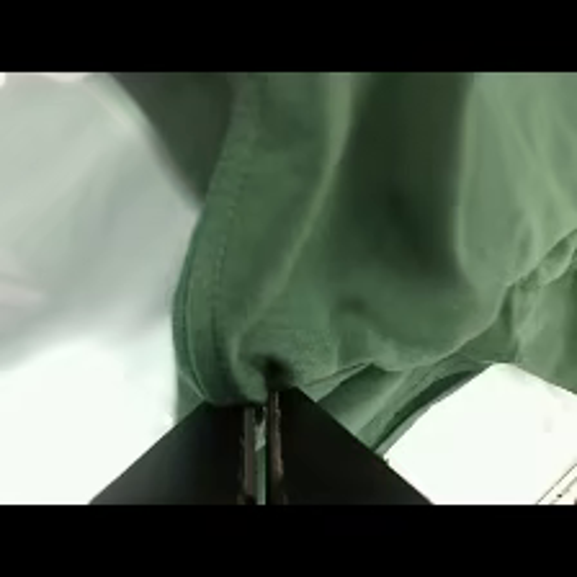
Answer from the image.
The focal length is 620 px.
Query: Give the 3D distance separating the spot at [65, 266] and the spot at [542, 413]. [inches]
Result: About 13.0in.
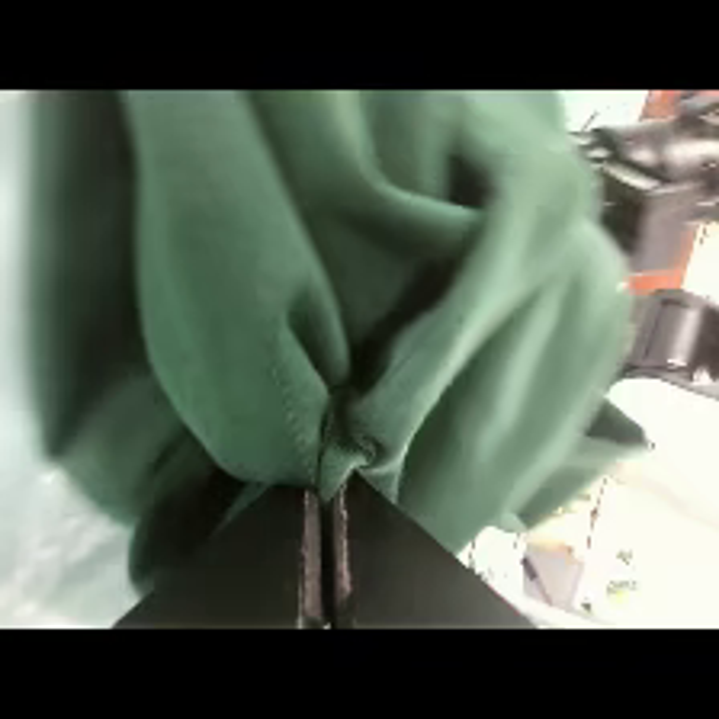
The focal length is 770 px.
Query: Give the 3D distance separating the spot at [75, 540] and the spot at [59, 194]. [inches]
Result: About 4.2in.
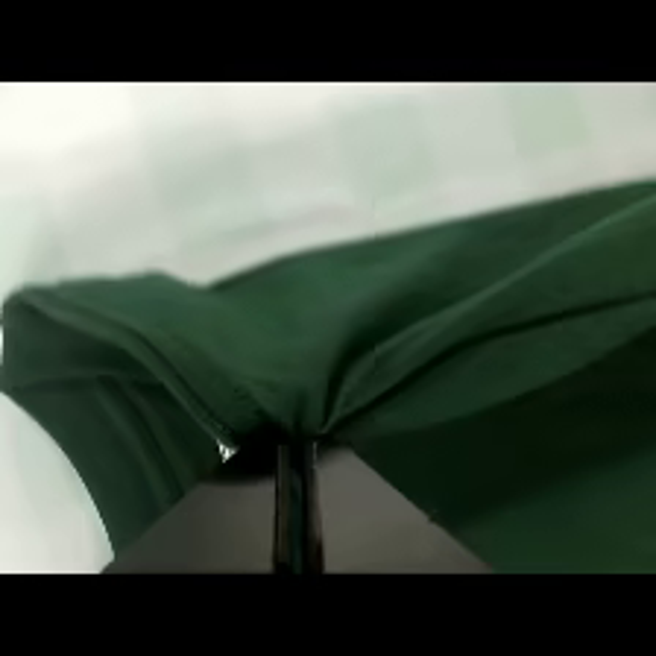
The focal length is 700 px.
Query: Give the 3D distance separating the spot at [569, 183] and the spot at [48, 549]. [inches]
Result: About 10.3in.
